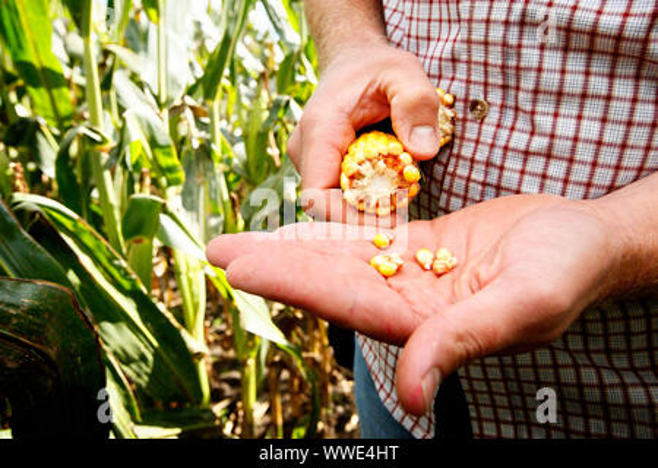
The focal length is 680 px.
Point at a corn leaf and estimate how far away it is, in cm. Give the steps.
Pixel: (123, 307)
Opposite edges: (32, 195), (193, 401)
Apparent span = √((193 − 32)² + (401 − 195)²) = 261 px
Real span ≈ 16.0 cm
Depth = focal length × real span ÷ apparent span = 680 × 16.0 ÷ 261 = 41.7 cm
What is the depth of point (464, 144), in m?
0.311
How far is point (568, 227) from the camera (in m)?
0.250
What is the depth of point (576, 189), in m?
0.287
